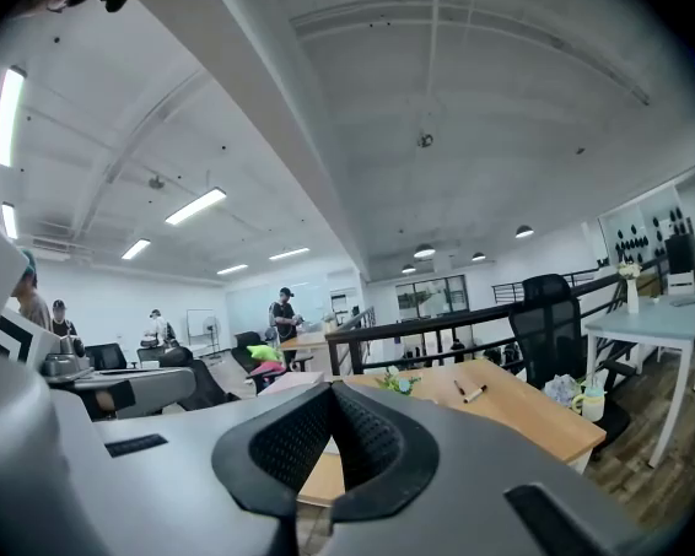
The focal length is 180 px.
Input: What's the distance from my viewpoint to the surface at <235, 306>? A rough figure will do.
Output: 600 cm
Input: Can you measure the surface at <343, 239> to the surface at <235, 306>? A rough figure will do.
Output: 536 cm
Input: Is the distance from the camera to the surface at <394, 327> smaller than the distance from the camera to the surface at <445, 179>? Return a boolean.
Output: true
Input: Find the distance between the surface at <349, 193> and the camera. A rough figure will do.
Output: 393 cm
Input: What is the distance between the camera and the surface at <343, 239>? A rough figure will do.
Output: 279 cm
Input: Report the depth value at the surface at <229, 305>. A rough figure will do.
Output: 603 cm
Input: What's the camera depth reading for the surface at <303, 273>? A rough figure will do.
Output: 606 cm
